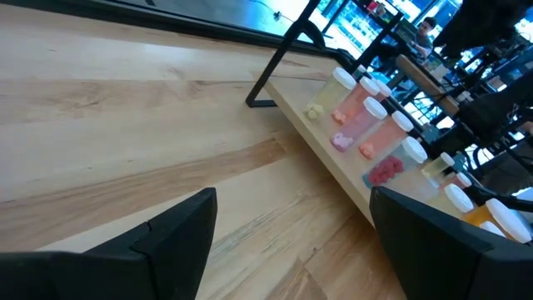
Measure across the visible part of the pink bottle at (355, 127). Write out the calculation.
Physical span: about 6.4 cm
Edge pixels: (335, 147), (379, 104)
Span in pixels = sqrt((379 - 335)^2 + (147 - 104)^2) = 62 px
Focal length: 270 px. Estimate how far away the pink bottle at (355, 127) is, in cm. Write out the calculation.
Distance from the camera = focal length * physical span / span in pixels = 270 * 6.4 / 62 = 27.9 cm
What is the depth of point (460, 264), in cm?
6.3
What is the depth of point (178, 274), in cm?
7.3
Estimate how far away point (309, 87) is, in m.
0.370
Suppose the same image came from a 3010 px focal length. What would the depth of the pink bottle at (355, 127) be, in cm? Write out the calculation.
Distance from the camera = focal length * physical span / span in pixels = 3010 * 6.4 / 62 = 310.7 cm
